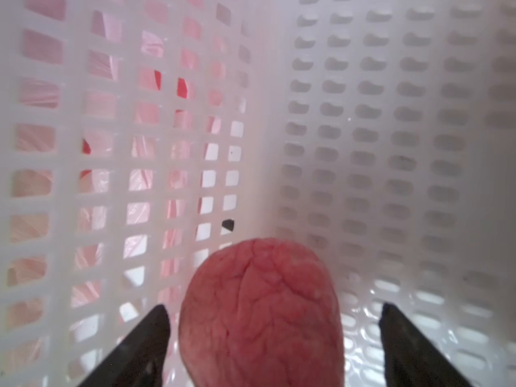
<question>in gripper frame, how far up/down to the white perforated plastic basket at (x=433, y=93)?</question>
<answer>Up by 6.1 centimetres.</answer>
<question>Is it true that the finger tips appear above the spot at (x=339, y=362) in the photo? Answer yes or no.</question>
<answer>Yes.</answer>
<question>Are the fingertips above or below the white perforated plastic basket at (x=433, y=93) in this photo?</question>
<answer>Below.</answer>
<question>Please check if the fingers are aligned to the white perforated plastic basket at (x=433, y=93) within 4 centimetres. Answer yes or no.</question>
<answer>No.</answer>
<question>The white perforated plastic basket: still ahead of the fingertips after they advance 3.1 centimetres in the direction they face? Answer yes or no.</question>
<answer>Yes.</answer>
